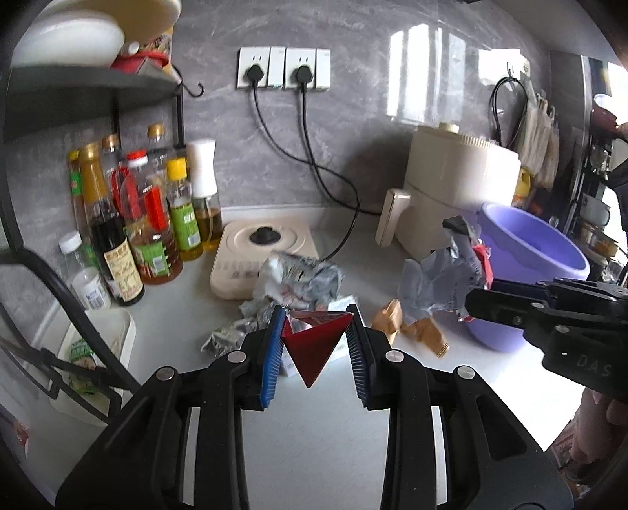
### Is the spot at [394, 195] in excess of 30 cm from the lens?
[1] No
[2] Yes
[2] Yes

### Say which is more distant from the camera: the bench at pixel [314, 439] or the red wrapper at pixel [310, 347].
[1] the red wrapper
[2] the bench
[2] the bench

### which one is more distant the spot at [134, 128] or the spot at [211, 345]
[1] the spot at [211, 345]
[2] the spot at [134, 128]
[2] the spot at [134, 128]

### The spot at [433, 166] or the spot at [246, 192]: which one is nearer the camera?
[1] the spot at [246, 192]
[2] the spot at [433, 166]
[2] the spot at [433, 166]

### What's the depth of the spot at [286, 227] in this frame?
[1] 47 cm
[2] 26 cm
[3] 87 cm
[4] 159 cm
[1] 47 cm

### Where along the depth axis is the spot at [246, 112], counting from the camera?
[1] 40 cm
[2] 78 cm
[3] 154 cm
[1] 40 cm

